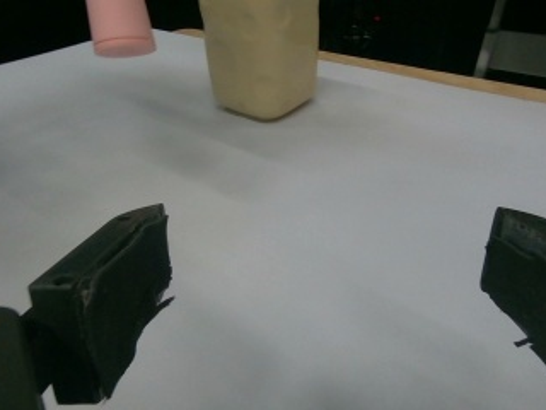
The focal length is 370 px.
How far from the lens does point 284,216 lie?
0.775 feet

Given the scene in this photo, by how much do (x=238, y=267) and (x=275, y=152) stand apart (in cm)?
12.2

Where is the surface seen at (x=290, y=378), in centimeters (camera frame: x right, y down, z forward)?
(0.8, 7.2, 15.4)

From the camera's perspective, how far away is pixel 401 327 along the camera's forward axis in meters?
0.169

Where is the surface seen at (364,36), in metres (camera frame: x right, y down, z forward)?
(0.438, -0.805, 1.753)

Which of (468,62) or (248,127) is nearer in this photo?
(248,127)

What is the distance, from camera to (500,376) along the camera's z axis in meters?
0.149

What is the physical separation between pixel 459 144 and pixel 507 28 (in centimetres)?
151.0

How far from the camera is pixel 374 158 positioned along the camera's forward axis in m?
0.284

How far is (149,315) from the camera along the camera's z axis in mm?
84

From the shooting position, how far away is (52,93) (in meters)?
0.425

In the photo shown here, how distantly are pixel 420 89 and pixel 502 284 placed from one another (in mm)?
351

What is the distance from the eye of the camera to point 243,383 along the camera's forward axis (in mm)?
154

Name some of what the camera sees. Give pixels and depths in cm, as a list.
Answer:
- cup [263,57]: 29.8 cm

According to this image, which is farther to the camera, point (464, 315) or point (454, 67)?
point (454, 67)

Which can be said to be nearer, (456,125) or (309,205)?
(309,205)

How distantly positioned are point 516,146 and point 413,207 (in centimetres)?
12.8

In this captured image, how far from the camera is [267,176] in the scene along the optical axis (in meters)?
0.272
